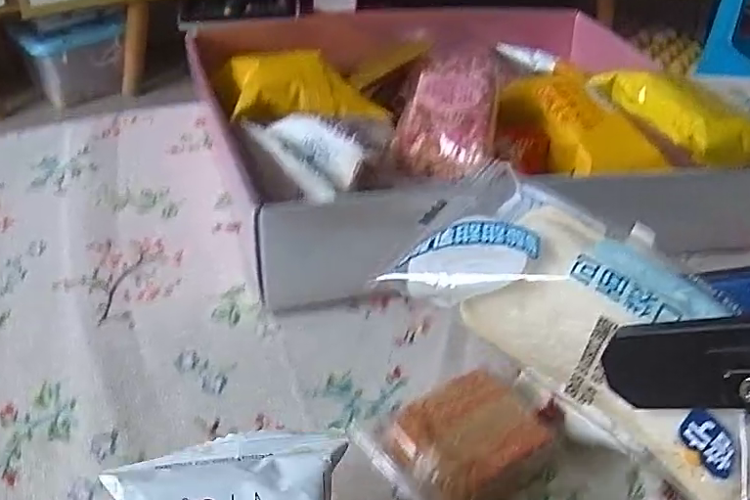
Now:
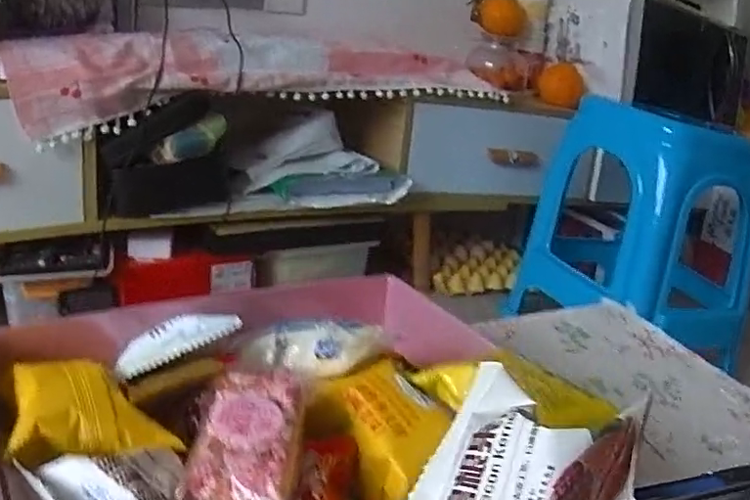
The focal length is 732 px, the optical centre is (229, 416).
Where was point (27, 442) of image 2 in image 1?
[253, 105]
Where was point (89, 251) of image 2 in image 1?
[275, 2]
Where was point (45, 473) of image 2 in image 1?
[272, 128]
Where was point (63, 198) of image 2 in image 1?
out of view
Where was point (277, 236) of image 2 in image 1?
out of view
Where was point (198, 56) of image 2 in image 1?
out of view
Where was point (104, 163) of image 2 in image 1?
out of view
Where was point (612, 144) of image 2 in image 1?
out of view
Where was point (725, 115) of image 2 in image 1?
out of view
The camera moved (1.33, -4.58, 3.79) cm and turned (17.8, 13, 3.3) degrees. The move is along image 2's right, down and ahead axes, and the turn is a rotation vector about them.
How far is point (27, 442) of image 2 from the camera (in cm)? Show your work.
In image 1: (253, 105)
Lens distortion: too large to triangulate
Depth ≈ 27.5 cm
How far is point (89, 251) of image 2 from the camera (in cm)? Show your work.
In image 1: (275, 2)
Lens distortion: too large to triangulate
Depth ≈ 109.8 cm
